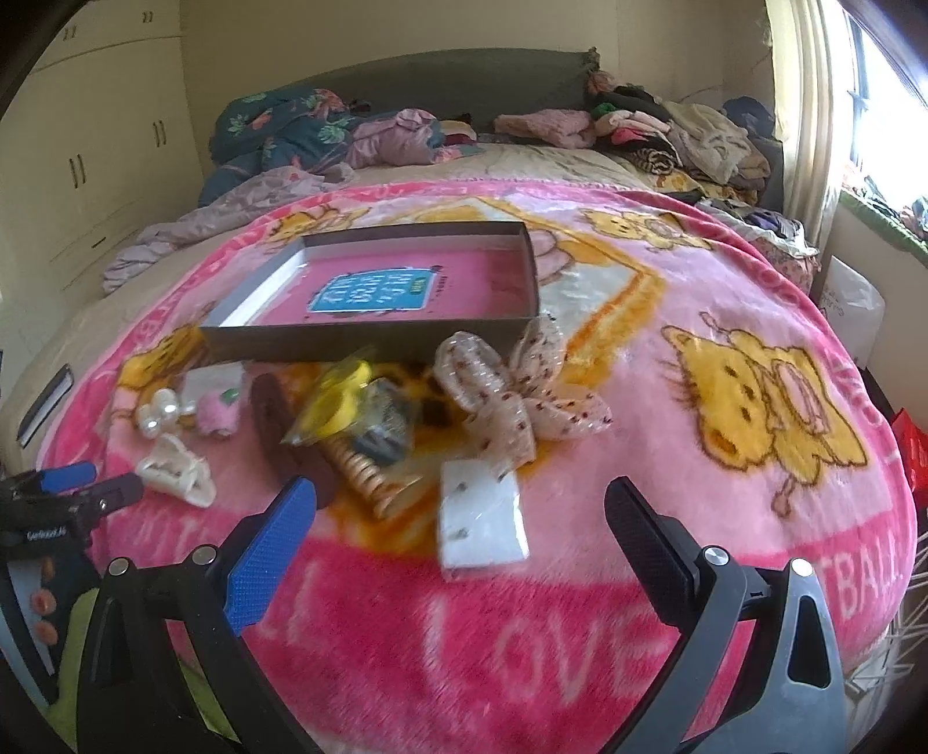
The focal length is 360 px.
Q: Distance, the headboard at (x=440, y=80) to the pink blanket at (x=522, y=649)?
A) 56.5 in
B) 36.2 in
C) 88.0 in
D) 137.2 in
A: C
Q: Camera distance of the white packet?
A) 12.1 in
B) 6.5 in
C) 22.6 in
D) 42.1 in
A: B
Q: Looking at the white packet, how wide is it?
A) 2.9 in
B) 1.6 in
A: B
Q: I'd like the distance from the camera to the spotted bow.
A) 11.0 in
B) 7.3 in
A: B
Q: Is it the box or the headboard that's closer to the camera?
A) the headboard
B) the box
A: B
